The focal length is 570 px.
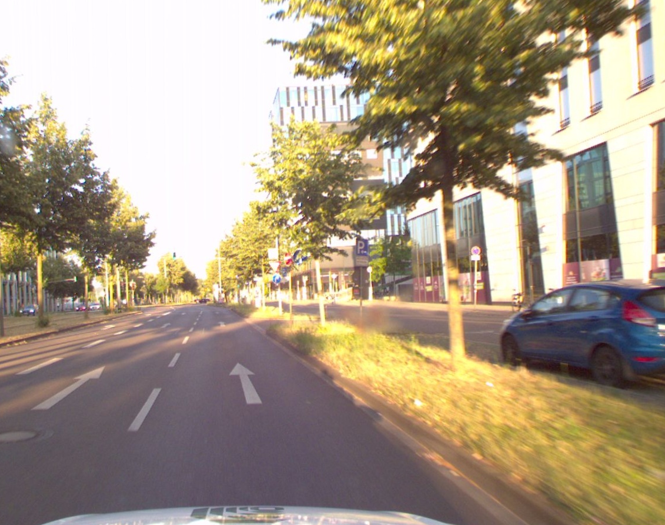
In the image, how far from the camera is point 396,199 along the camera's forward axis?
10196 millimetres

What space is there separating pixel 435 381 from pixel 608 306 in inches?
98.7

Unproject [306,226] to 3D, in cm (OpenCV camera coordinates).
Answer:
(-108, -121, 1971)

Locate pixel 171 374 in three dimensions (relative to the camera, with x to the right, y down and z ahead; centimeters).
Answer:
(-325, 220, 1092)

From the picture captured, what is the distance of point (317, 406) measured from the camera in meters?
7.64

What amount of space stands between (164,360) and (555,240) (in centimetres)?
2217

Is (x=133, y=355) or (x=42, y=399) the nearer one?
(x=42, y=399)

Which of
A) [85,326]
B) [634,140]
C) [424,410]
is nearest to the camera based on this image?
[424,410]

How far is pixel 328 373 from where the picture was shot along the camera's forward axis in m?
10.5

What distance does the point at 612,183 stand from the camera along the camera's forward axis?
26.2 m

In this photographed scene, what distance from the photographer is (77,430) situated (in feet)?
19.8

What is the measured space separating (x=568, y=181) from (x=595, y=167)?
2030mm

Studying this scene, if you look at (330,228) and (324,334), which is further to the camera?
(330,228)

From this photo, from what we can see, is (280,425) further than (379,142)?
No

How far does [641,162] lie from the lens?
2440 cm

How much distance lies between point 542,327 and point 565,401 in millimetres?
3243

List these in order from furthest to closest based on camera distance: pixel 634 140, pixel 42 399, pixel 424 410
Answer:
pixel 634 140
pixel 42 399
pixel 424 410

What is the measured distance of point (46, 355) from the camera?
14353mm

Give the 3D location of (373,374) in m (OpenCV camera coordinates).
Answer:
(0.56, 1.76, 9.22)

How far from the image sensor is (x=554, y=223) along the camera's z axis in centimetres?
2975

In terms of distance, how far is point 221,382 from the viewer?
9.73 m

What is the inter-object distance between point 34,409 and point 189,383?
2840 mm

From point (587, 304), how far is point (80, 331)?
2274cm
